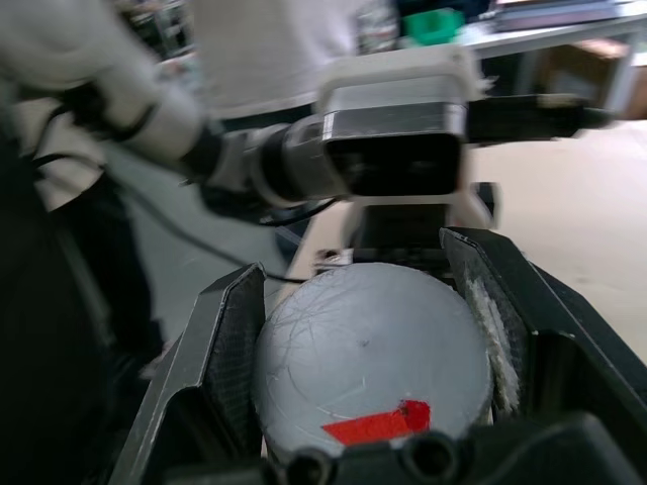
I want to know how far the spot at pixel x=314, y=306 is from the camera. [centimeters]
I'd say 8.6 centimetres.
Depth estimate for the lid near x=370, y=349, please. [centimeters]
7.6 centimetres.
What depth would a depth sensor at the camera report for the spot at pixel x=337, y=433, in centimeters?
I'd estimate 6.9 centimetres.
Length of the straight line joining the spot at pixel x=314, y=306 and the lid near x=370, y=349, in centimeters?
I get 1.6 centimetres.
